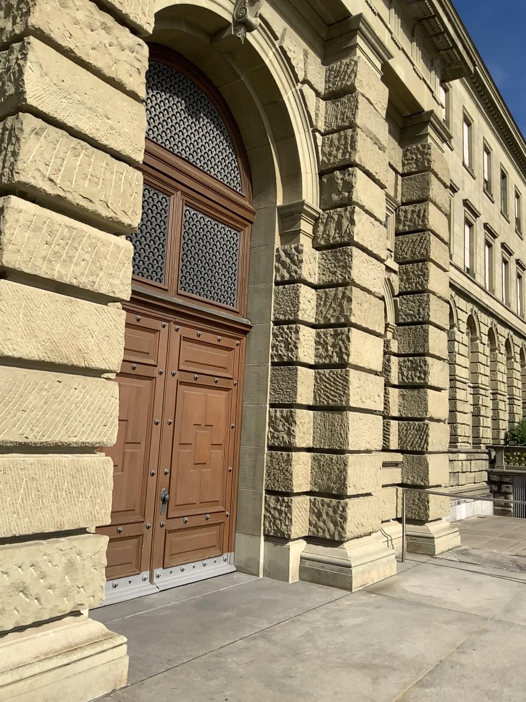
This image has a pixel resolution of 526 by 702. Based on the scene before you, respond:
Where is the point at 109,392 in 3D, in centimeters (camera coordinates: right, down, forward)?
(-104, 33, 397)

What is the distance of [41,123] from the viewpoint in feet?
11.7

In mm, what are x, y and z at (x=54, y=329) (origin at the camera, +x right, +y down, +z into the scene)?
(-1286, -89, 3623)

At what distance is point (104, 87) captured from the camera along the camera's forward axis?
4.00 meters

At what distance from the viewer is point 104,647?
3660 millimetres

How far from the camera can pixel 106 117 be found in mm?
3977

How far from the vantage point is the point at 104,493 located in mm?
3885

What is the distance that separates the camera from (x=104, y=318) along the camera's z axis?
13.0 feet

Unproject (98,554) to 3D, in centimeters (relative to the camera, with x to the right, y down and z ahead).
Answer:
(-106, 137, 379)

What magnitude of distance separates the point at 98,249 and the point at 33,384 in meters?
1.00

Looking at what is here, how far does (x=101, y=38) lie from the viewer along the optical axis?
4.05m

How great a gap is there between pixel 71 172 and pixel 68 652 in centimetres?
296

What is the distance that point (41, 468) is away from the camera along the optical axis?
3.51 metres

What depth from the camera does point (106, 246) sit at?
3.94 m
